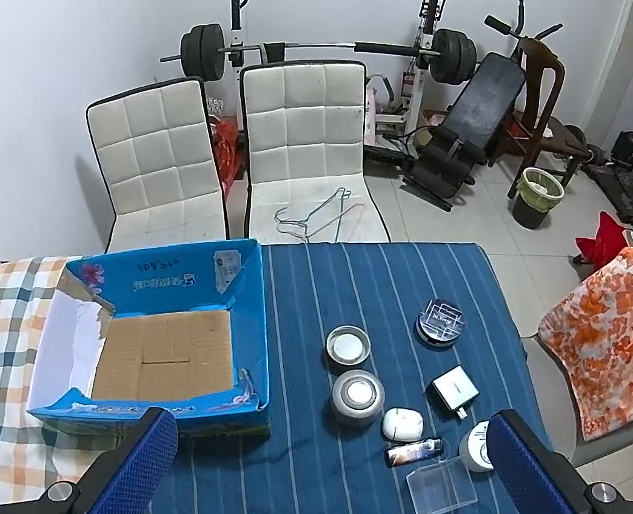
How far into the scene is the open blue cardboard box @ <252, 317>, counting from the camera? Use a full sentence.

The depth of the open blue cardboard box @ <252, 317> is 0.499 m.

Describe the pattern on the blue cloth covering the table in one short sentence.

The blue cloth has thin, light-coloured stripes.

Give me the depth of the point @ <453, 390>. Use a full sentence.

In camera coordinates, the point @ <453, 390> has a depth of 0.481 m.

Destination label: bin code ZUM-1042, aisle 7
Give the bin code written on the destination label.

ZUM-1042

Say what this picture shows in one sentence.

A table holding an open box and several small items stands in a room with two white chairs and exercise equipment behind it.

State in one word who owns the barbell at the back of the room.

Unknown

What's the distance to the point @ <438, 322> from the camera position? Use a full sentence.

The estimated depth of the point @ <438, 322> from the camera is 0.562 m.

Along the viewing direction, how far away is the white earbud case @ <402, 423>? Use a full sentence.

Seen from the camera, the white earbud case @ <402, 423> lies at a depth of 0.459 m.

